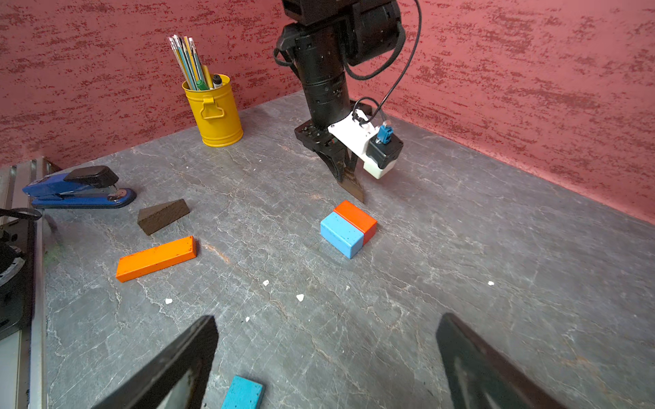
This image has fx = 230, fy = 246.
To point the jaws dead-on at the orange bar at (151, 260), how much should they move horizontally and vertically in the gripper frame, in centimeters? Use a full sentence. The alignment correction needed for the orange bar at (151, 260) in the tool frame is 22.8 cm left and 11.2 cm down.
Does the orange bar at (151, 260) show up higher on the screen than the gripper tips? Yes.
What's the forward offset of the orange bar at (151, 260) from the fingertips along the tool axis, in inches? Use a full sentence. Counting only the direction the gripper points, the orange bar at (151, 260) is ahead of the jaw tips by 6.7 in.
